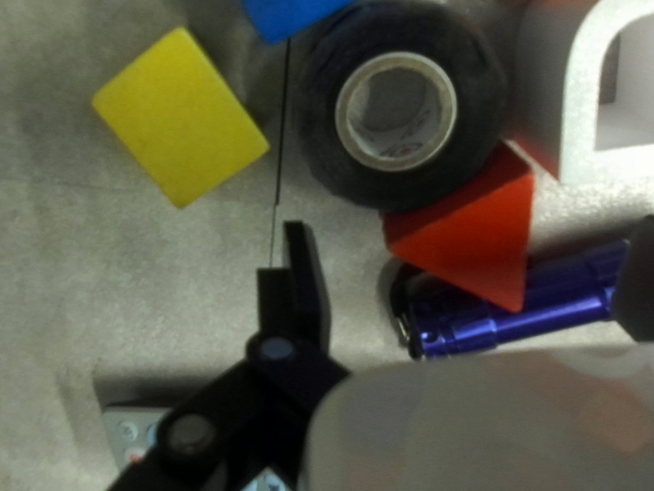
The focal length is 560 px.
Please identify which of the remote near column 129, row 427 and the black tape roll near column 480, row 102 is nearest the camera. Answer in a sentence. Weighing the remote near column 129, row 427 against the black tape roll near column 480, row 102 for camera distance, the nearer is the black tape roll.
In terms of depth, which comes first from the camera: the red triangular block near column 476, row 232 or the blue-purple flashlight near column 549, row 301? Answer in a sentence. In this photo, of the red triangular block near column 476, row 232 and the blue-purple flashlight near column 549, row 301, the one closer to the camera is the red triangular block.
gripper aperture needed for the black tape roll near column 480, row 102? Answer in a sentence. The physical width of the black tape roll near column 480, row 102 comes out to 5.4 centimetres.
In the real world, how wide is the yellow block near column 181, row 119? Answer in a sentence. A grasp on the yellow block near column 181, row 119 requires a jaw opening of about 3.4 centimetres.
What's the spatial distance between the remote near column 129, row 427 and the yellow block near column 181, row 119? Answer in a sentence. The distance from the remote near column 129, row 427 to the yellow block near column 181, row 119 is 13.1 centimetres.
